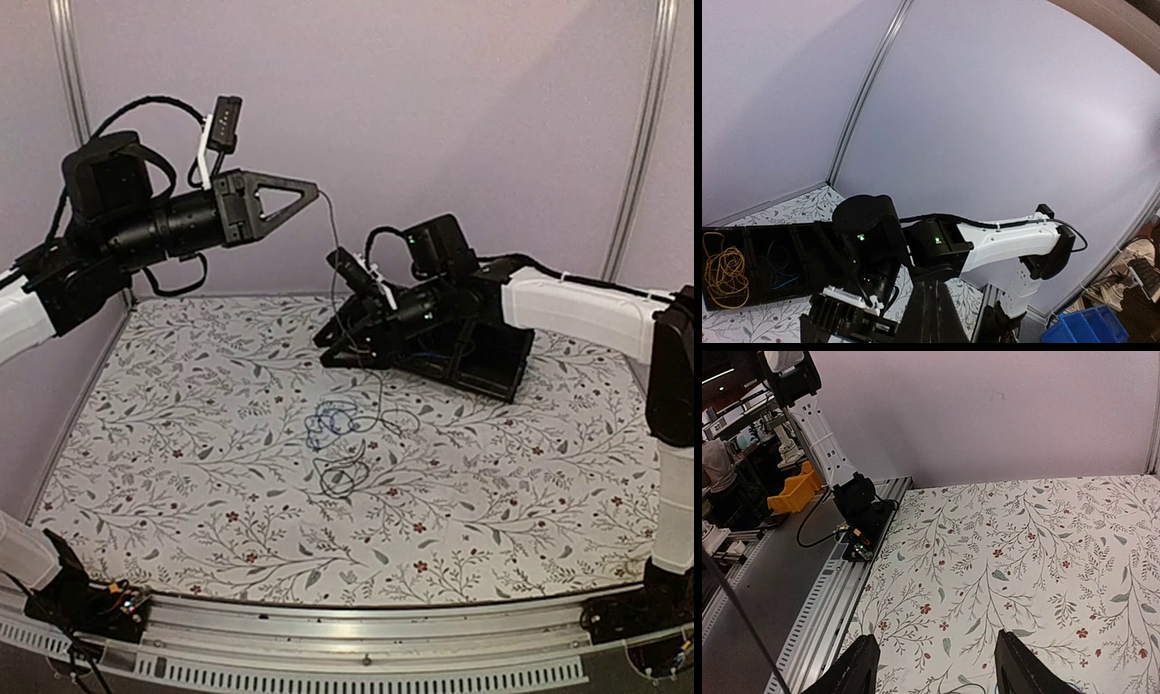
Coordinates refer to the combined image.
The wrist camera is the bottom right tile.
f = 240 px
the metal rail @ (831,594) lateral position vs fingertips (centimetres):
20 left
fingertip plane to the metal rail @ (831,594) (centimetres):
28
